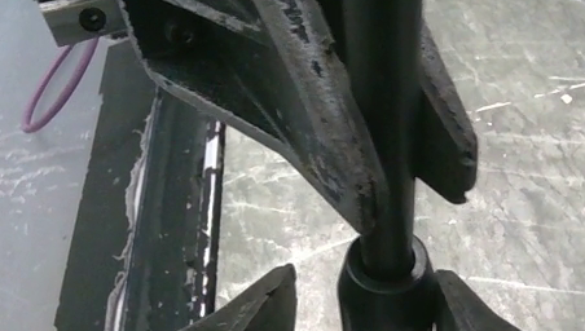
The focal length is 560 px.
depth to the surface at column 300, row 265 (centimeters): 36.8
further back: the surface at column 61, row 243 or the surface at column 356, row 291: surface at column 61, row 243
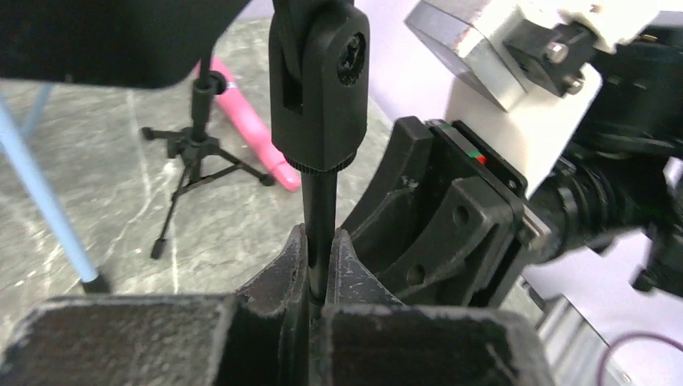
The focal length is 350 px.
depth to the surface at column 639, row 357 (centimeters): 50.8
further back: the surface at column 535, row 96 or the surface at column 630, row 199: surface at column 630, row 199
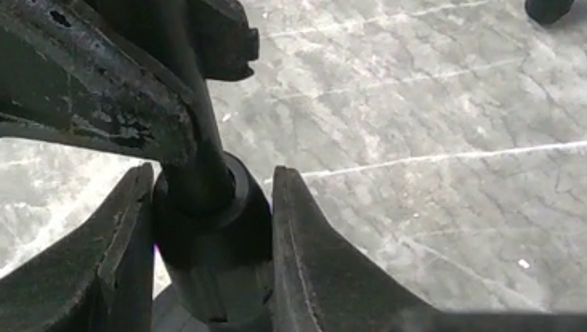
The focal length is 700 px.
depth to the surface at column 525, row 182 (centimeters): 31.1
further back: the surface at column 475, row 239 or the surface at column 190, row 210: surface at column 475, row 239
